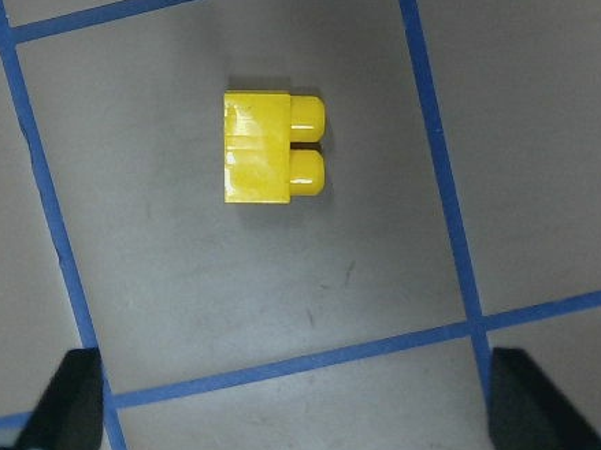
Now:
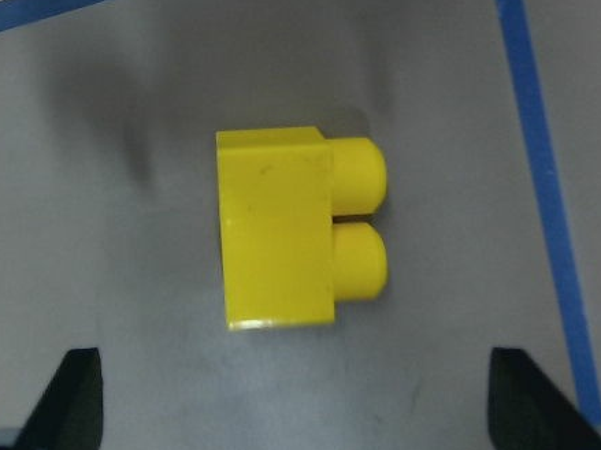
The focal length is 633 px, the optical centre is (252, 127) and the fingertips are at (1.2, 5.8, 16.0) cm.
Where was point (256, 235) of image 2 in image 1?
[245, 145]
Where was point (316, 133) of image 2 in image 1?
[286, 93]
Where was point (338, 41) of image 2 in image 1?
[304, 40]
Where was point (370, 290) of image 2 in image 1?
[314, 189]
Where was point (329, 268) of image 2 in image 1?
[287, 170]
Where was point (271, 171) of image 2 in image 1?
[253, 108]
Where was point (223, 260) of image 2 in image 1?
[225, 167]
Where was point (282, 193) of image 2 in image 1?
[260, 120]
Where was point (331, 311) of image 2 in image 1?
[288, 197]
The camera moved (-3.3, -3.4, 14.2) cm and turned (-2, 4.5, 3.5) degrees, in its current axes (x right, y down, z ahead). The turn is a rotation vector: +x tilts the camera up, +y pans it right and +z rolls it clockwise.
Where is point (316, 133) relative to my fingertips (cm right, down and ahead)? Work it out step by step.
In image 1: (286, 93)
Lens distortion: small
Corrected for the turn = (286, 93) rotated by (2, -4.5, -3.5) degrees = (233, 70)
Shift in x = 233 − 316 = -83 px
Pixels from centre = 233 − 252 = -19 px
Depth = (focal length × move right − pixels from centre × move ahead) ÷ shift = (633 × (-3.3) − (-19) × 14.2) ÷ (-83) = (-2088.9 − (-269.8)) ÷ (-83) = -1819.1 ÷ (-83) = 21.9 cm
Right of the camera = (x − centre x) × depth ÷ focal length = (316 − 252) × 21.9 ÷ 633 = 2.2 cm
Down from the camera = (y − centre y) × depth ÷ focal length = (133 − 127) × 21.9 ÷ 633 = 0.2 cm
From the fingertips = (right, down, depth) − fingertips = (2.2, 0.2, 21.9) − (1.2, 5.8, 16.0) = (1.0, -5.6, 5.9) cm
Is that point where the fingertips would close? no
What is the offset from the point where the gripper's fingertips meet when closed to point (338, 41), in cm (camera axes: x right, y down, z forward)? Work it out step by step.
In image 1: (304, 40)
Lens distortion: small
Corrected for the turn = (304, 40) rotated by (2, -4.5, -3.5) degrees = (248, 16)
Shift in x = 248 − 338 = -90 px
Pixels from centre = 248 − 252 = -4 px
Depth = (focal length × move right − pixels from centre × move ahead) ÷ shift = (633 × (-3.3) − (-4) × 14.2) ÷ (-90) = (-2088.9 − (-56.8)) ÷ (-90) = -2032.1 ÷ (-90) = 22.6 cm
Right of the camera = (x − centre x) × depth ÷ focal length = (338 − 252) × 22.6 ÷ 633 = 3.1 cm
Down from the camera = (y − centre y) × depth ÷ focal length = (41 − 127) × 22.6 ÷ 633 = -3.1 cm
From the fingertips = (right, down, depth) − fingertips = (3.1, -3.1, 22.6) − (1.2, 5.8, 16.0) = (1.9, -8.9, 6.6) cm
Is that point where the fingertips would close? no
